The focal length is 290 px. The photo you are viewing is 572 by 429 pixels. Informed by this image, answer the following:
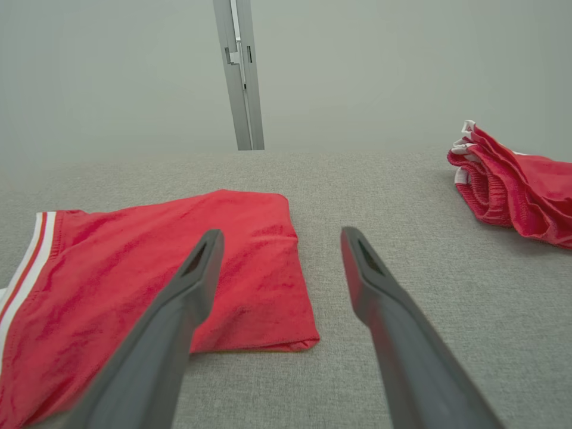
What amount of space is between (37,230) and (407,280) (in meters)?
0.304

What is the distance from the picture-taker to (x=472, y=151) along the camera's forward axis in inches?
12.19

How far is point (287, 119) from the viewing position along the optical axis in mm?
764

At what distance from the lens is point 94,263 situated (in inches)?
8.10

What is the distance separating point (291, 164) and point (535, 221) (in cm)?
27.6

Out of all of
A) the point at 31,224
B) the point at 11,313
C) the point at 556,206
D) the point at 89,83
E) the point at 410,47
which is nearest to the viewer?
the point at 11,313

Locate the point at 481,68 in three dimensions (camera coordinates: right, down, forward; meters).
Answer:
(0.431, -0.323, 0.658)

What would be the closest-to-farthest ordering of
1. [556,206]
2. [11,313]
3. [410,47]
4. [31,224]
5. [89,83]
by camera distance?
[11,313] < [556,206] < [31,224] < [410,47] < [89,83]

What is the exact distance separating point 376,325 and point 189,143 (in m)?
0.838

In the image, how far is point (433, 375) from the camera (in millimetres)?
59

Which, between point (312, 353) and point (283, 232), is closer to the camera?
point (312, 353)

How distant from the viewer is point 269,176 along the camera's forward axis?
1.282ft

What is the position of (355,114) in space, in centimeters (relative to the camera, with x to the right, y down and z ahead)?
(17.2, -24.8, 74.0)

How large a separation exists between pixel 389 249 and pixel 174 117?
716 millimetres

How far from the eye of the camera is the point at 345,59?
0.674 m

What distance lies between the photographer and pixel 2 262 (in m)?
0.280

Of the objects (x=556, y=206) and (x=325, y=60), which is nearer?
(x=556, y=206)

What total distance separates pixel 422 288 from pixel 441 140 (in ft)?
2.081

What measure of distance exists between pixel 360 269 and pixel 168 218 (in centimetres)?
20.0

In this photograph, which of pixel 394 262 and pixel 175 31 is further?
pixel 175 31

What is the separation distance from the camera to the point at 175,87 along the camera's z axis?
74.2cm

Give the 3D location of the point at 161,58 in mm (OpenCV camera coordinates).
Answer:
(-307, -385, 706)

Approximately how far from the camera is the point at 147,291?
195 millimetres
